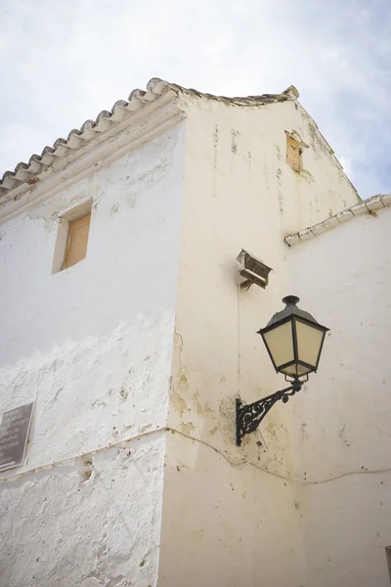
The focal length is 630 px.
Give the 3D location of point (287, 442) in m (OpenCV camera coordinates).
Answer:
(0.82, 1.32, 5.57)

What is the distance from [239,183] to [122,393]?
2.68m

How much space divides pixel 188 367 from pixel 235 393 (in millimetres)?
542

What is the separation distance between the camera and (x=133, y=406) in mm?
5016

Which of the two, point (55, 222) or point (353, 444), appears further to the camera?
point (55, 222)

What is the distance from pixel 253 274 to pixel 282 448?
1580mm

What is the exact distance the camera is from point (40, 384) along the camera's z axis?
602cm

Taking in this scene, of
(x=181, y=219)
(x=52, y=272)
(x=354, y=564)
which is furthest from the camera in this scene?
(x=52, y=272)

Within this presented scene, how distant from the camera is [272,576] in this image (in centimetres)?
483

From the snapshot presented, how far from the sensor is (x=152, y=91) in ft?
20.9

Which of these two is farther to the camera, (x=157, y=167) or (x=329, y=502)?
(x=157, y=167)

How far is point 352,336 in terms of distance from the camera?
5.77m

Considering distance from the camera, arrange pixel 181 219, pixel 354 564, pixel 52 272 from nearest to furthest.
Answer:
pixel 354 564 → pixel 181 219 → pixel 52 272

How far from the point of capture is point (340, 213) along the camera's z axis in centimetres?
638

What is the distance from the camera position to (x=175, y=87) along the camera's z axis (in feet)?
20.9

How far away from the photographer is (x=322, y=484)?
17.3ft

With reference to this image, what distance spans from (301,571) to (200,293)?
241 cm

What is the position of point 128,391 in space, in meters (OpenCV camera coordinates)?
(-0.55, 0.80, 5.14)

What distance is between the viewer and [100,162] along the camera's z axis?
706 centimetres

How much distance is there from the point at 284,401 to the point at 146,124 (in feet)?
11.2

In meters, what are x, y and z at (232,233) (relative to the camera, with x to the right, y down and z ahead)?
(0.36, -0.59, 6.15)

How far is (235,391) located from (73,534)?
5.60 feet
